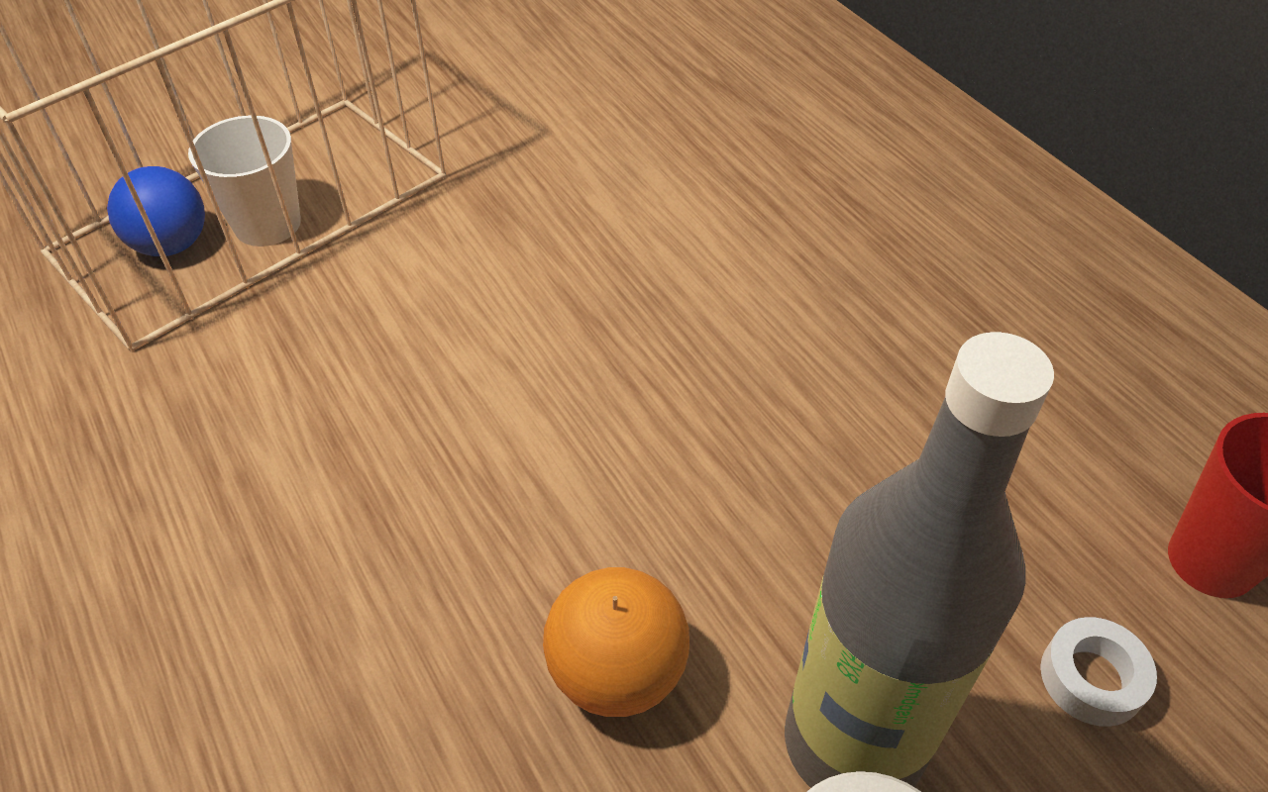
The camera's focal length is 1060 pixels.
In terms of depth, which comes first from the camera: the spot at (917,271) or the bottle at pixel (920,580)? the bottle at pixel (920,580)
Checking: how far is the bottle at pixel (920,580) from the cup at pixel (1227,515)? 277 millimetres
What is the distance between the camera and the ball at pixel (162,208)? 765 millimetres
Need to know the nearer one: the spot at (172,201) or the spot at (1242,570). the spot at (1242,570)
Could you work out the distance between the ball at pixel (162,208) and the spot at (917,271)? 557 millimetres
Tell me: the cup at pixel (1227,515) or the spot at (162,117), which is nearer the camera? the cup at pixel (1227,515)
